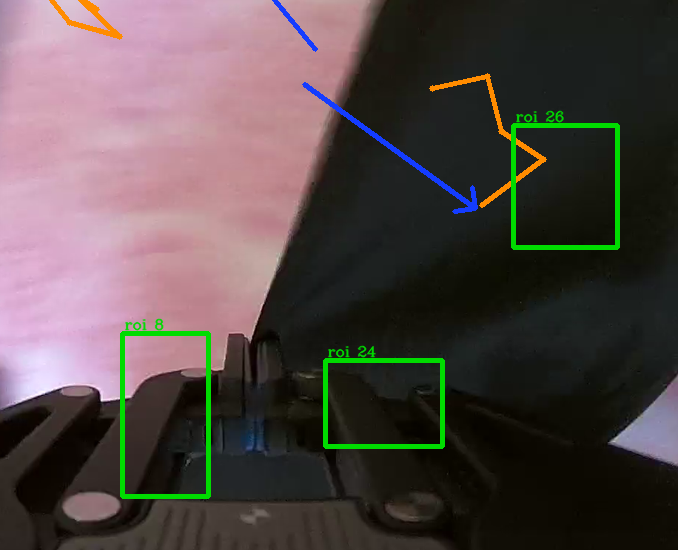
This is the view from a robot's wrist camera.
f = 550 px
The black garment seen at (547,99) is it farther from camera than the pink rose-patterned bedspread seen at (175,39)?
no

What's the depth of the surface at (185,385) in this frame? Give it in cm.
Roughly 10 cm from the viewpoint.

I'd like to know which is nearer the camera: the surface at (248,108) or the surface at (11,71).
The surface at (248,108) is in front.

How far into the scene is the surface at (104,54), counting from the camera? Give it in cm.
About 33 cm.

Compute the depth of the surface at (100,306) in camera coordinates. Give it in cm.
Somewhere near 34 cm.

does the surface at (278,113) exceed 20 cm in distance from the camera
yes

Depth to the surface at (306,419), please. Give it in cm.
11 cm from the camera.

